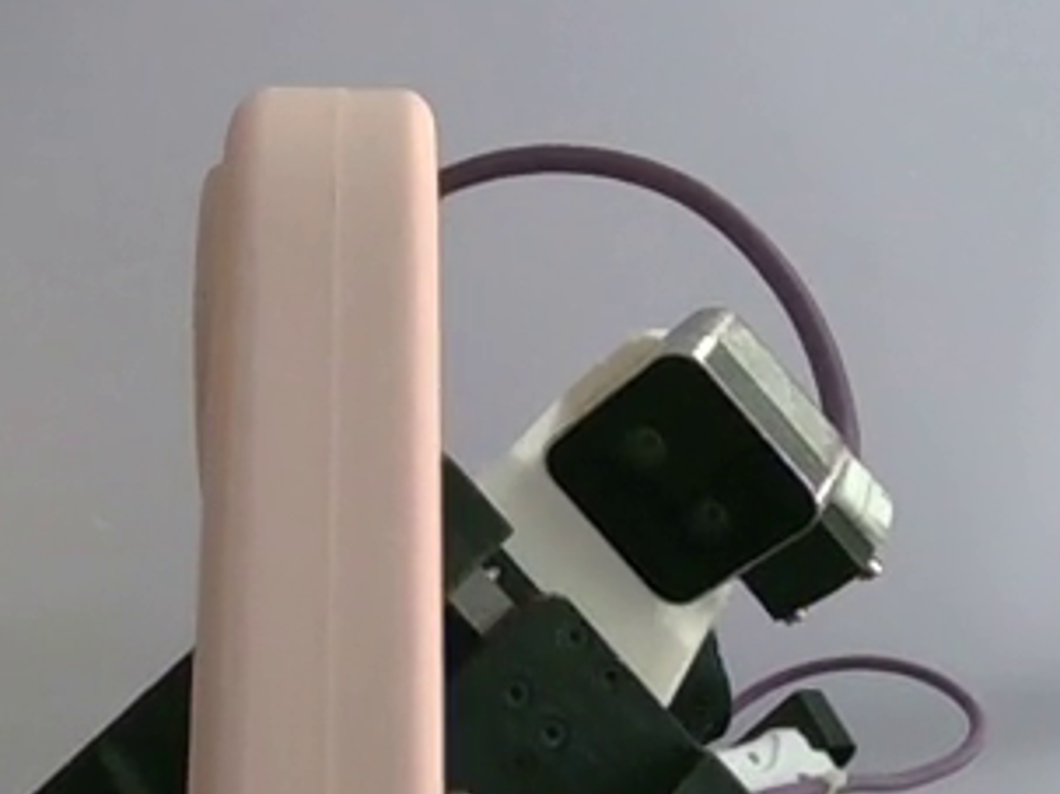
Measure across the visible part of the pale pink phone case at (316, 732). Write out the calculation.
True span ≈ 1.1 cm
Opposite edges: (194, 732), (439, 732)
Apparent span = 439 - 194 = 245 px
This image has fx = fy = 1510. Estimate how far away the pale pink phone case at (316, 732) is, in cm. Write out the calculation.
Distance from the camera = focal length * true span / apparent span = 1510 * 1.1 / 245 = 6.8 cm
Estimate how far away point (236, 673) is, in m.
0.071
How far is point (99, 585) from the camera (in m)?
0.817
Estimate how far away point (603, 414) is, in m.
0.281
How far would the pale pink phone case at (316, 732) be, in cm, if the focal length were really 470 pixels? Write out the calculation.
Distance from the camera = focal length * true span / apparent span = 470 * 1.1 / 245 = 2.1 cm
